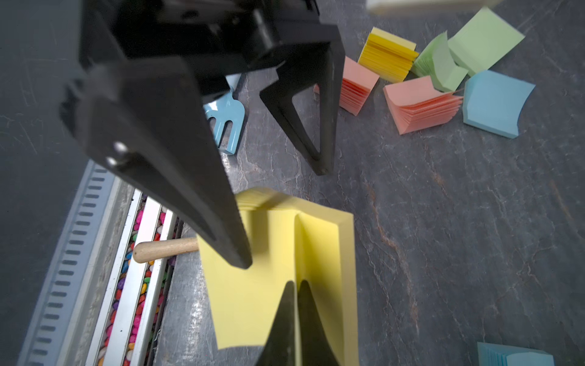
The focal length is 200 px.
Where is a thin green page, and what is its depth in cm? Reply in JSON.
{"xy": [486, 38], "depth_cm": 32.5}
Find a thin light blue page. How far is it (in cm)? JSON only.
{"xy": [496, 94], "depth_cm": 30.2}
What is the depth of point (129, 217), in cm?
26.4
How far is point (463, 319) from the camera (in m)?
0.25
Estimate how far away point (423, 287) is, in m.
0.25
